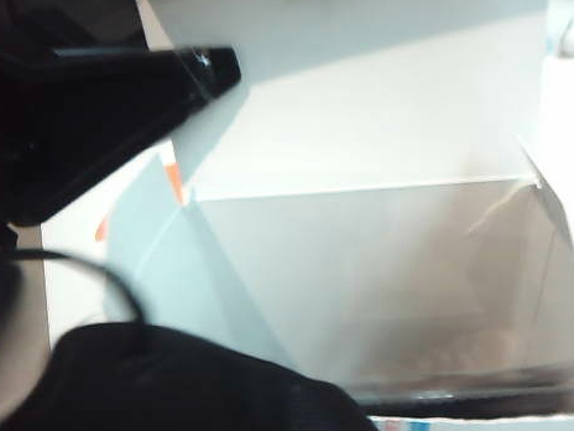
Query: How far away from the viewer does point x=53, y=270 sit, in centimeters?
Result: 54.4cm.
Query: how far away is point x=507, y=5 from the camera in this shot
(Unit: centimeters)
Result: 16.5cm.
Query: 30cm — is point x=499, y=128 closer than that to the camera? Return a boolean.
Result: True
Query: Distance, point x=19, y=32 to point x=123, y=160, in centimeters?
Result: 5.2cm.
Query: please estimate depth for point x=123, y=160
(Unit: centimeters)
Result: 18.3cm.
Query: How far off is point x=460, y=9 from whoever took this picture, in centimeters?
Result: 16.7cm.
